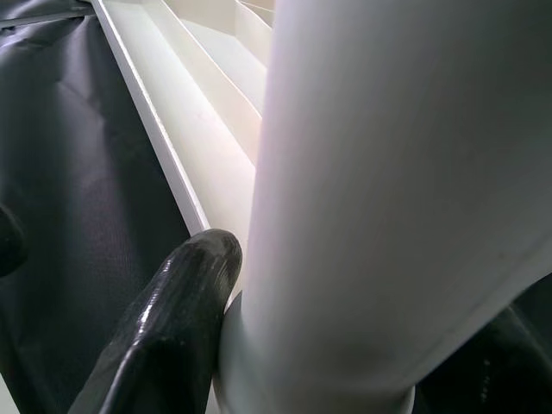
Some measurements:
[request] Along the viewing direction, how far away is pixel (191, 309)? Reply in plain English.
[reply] From where the picture was taken, pixel (191, 309) is about 6.0 centimeters away.
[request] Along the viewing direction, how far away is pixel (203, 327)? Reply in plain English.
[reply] From where the picture was taken, pixel (203, 327) is about 6.2 centimeters away.
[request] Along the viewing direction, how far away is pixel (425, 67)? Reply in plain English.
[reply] From where the picture was taken, pixel (425, 67) is about 4.1 centimeters away.
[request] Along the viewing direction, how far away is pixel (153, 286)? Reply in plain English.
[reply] From where the picture was taken, pixel (153, 286) is about 6.2 centimeters away.
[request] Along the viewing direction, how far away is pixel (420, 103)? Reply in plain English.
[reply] From where the picture was taken, pixel (420, 103) is about 4.2 centimeters away.
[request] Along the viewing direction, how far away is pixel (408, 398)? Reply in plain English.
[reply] From where the picture was taken, pixel (408, 398) is about 6.3 centimeters away.
